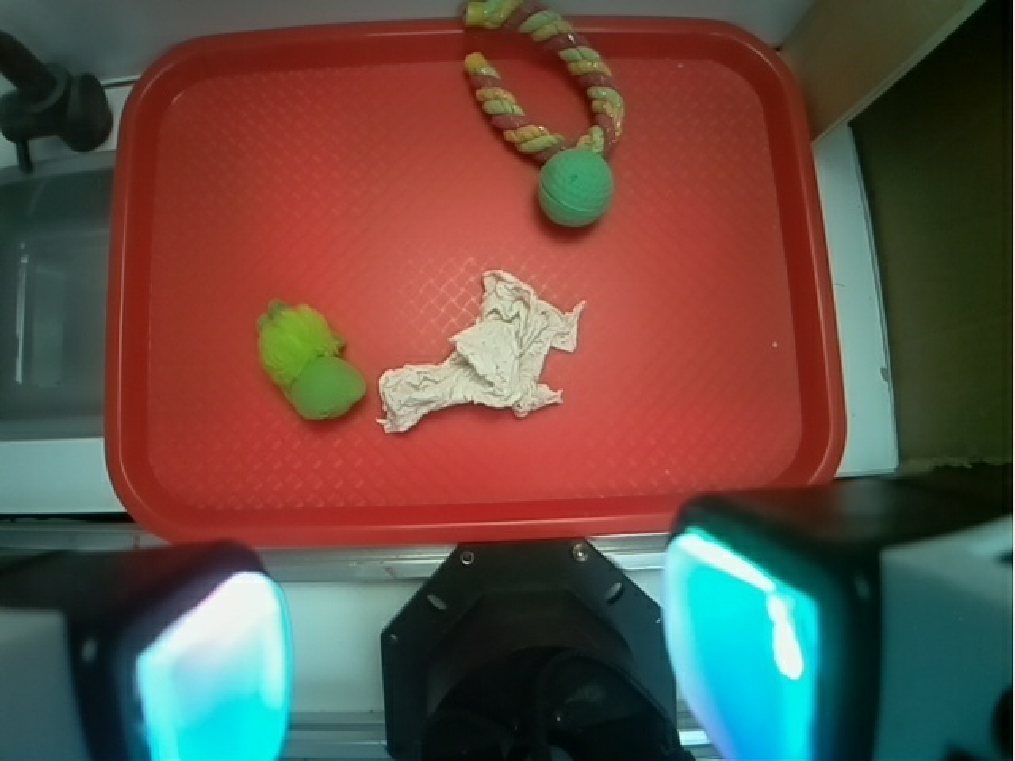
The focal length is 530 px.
How wide is the teal ball, so I know how far to open the claw?

Approximately 4.0 cm.

The red tray: how wide?

Approximately 29.2 cm.

Can u tell how long the red tray is

Approximately 41.1 cm.

Estimate the true distance between the white paper seen at (484,359) and the red tray seen at (222,192).

Approximately 19.0 cm.

